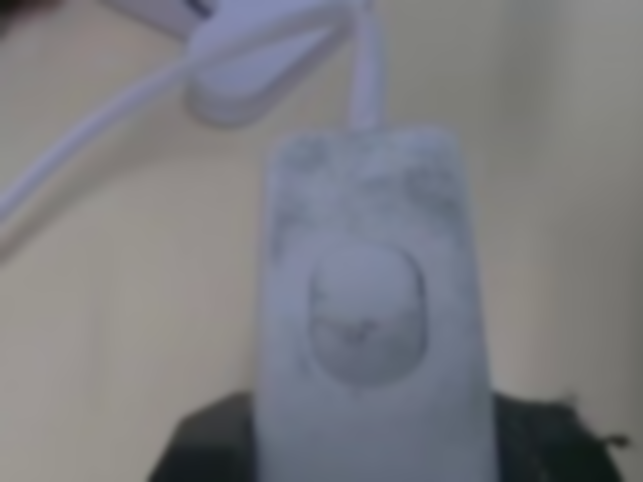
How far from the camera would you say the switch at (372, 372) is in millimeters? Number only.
79
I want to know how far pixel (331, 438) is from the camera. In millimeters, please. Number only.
77
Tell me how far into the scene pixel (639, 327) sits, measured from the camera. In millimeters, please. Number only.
190
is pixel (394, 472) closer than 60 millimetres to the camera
no
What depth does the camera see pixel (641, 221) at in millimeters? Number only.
210
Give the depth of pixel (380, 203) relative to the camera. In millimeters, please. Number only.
90
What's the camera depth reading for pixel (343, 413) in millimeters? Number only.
78
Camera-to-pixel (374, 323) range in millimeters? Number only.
81
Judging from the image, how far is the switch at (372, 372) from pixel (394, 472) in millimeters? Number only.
10
